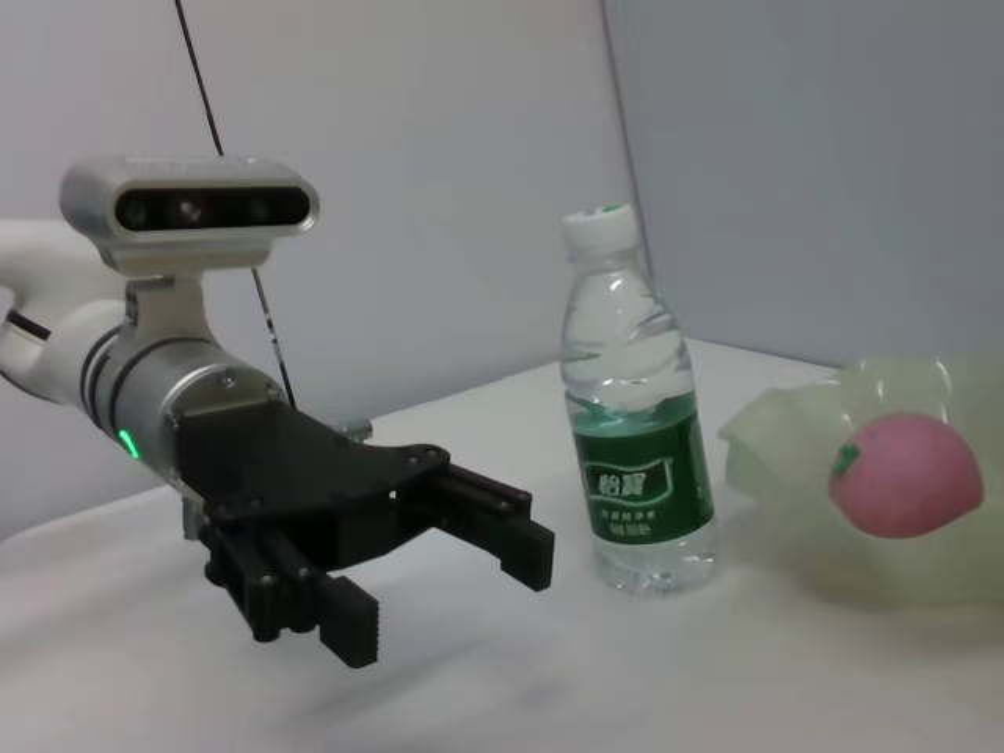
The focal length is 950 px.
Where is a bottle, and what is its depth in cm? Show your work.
Position in the image: (625, 360)
Edges: (596, 211), (668, 590)
Size in pixels = √((668 − 596)² + (590 − 211)²) = 386 px
Physical size ≈ 17.5 cm
Depth = focal length × physical size ÷ size in pixels = 950 × 17.5 ÷ 386 = 43.1 cm
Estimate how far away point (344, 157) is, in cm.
81.8
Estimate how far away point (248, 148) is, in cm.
79.6
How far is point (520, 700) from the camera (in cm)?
38.2
